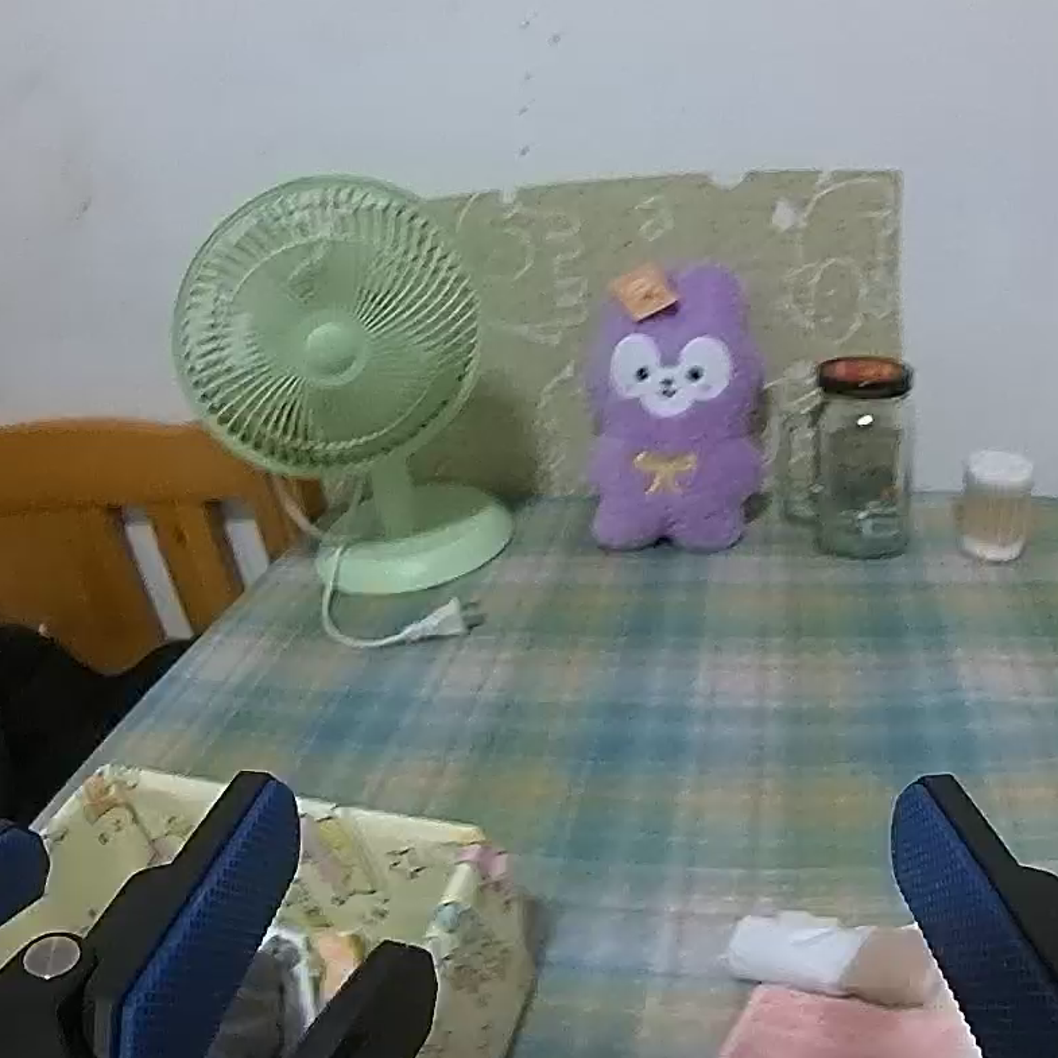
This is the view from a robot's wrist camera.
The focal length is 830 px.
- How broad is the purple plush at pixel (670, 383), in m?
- 0.126 m
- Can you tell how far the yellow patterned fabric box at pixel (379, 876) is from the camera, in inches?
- 11.8 in
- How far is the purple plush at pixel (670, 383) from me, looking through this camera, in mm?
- 617 mm
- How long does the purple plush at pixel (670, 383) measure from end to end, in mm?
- 217 mm
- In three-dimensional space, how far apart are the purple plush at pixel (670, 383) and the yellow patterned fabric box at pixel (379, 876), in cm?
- 43.1 cm
